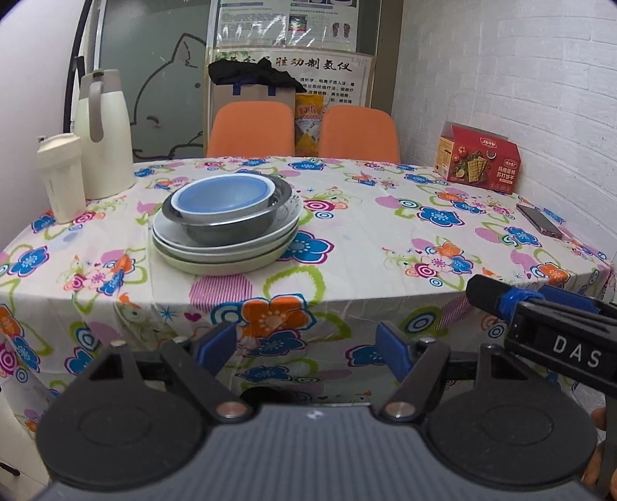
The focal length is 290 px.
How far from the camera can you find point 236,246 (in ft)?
0.838

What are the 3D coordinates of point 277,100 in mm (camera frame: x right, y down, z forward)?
(-208, -790, 1288)

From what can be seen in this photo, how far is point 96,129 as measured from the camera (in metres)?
0.350

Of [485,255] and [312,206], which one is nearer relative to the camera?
[485,255]

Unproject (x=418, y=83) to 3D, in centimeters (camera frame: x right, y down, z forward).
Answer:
(50.8, -87.5, 119.4)

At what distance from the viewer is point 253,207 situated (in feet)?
0.884

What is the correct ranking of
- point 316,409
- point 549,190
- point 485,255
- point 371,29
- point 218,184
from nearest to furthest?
1. point 316,409
2. point 218,184
3. point 485,255
4. point 549,190
5. point 371,29

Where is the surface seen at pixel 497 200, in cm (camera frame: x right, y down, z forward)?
(45.6, -14.1, 61.9)

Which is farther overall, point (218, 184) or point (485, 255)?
point (485, 255)

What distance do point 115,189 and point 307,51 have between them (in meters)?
1.368

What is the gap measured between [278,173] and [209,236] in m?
0.387

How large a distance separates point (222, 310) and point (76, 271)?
20.0 cm

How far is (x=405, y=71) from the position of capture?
4.275ft

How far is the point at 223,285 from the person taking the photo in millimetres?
266

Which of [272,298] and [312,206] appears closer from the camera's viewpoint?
[272,298]

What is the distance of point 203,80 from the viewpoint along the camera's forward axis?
1337 mm

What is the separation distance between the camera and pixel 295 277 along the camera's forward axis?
0.946 ft

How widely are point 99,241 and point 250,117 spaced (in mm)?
933

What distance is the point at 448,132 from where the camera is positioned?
28.26 inches

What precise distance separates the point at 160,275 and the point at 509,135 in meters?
0.964

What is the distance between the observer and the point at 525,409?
49mm

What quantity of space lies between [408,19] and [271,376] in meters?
1.783

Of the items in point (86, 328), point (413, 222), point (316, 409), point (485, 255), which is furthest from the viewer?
point (413, 222)
